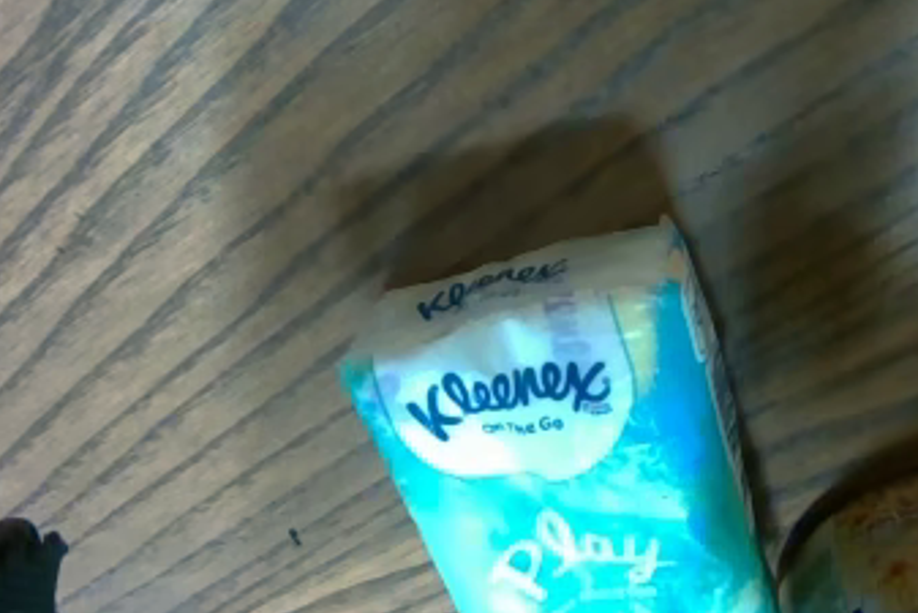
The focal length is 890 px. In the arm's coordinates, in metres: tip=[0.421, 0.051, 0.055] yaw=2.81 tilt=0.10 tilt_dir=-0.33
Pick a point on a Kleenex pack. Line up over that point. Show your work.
Kleenex pack: pixel (554, 472)
Where the gripper would land: (542, 396)
Gap right in the image ≈ 0.001 m
Gap up in the image ≈ -0.013 m
Image right, in the arm's axes = (cos(yaw), sin(yaw)) = (cos(2.81), sin(2.81)) = (-0.946, 0.326)
Image up, in the arm's axes = (-sin(yaw), cos(yaw)) = (-0.326, -0.946)
Move = gap right × image right + gap up × image up = 0.001 × (-0.946, 0.326) + (-0.013) × (-0.326, -0.946) = (0.003, 0.013) m
New position = tip + move = (0.421, 0.051) + (0.003, 0.013) = (0.424, 0.064) m
Length of the move = √(0.003² + 0.013²) = 0.013 m
Lined up before the move (within 0.02 m)? 0.013 < 0.02, so yes
